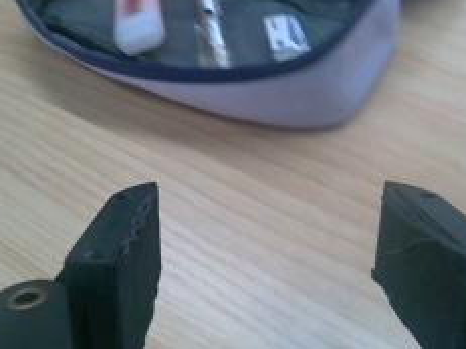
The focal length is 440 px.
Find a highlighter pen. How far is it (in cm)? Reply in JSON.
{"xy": [138, 27], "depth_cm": 21.9}
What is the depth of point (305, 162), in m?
0.187
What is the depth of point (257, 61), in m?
0.224
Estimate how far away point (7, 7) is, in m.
0.316
